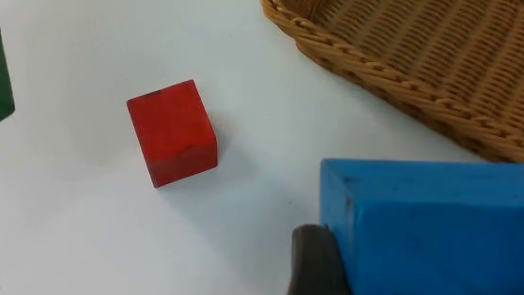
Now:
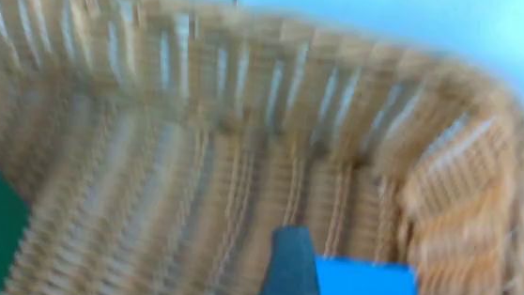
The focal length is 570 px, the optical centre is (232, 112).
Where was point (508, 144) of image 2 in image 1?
out of view
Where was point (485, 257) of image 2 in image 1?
out of view
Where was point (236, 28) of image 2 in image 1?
out of view
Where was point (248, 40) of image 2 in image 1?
out of view
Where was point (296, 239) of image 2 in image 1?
on the gripper
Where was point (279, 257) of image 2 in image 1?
on the gripper
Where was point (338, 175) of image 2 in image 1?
out of view
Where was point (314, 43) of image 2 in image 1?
out of view
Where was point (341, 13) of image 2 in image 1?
out of view
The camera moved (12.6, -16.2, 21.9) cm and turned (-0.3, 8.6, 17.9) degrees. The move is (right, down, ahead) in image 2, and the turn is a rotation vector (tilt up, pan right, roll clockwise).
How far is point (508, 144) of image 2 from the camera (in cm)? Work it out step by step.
Same point in image 1: out of view, so can't triangulate
Depth: about 21.9 cm
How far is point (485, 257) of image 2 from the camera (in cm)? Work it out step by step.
Same point in image 1: out of view, so can't triangulate
Depth: about 21.5 cm
